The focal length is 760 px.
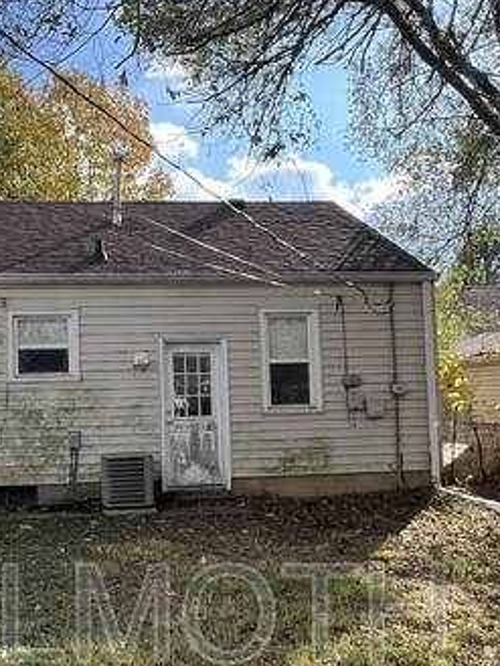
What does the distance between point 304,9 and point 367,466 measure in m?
6.41

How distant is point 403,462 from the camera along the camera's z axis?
1055 centimetres

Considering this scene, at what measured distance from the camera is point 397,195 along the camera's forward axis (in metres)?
10.1

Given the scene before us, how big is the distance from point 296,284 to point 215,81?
4.70m

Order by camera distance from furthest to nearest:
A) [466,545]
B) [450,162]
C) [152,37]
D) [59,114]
[59,114], [450,162], [466,545], [152,37]

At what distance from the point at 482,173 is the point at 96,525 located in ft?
19.0

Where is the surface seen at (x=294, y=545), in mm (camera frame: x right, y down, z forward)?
(405, 2109, 7533)

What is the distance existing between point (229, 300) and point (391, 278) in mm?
2234

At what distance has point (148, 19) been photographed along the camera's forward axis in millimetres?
5014

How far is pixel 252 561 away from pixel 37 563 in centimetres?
191

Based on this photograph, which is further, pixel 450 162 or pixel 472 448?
pixel 472 448

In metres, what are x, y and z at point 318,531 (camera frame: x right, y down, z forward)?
(0.70, 2.16, 8.29)

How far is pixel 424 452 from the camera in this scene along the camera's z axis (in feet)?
34.9

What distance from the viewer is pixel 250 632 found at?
15.6 ft

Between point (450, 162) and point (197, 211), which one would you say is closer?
point (450, 162)

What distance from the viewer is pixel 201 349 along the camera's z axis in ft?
33.2

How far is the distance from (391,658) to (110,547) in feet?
11.7

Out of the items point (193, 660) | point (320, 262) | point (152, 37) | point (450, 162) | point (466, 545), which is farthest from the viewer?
point (320, 262)

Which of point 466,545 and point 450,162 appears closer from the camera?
point 466,545

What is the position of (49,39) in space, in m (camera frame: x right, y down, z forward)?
(-1.38, -1.99, 5.11)

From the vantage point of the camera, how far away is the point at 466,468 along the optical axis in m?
11.9

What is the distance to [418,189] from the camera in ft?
32.1

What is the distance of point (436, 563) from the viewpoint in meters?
6.88
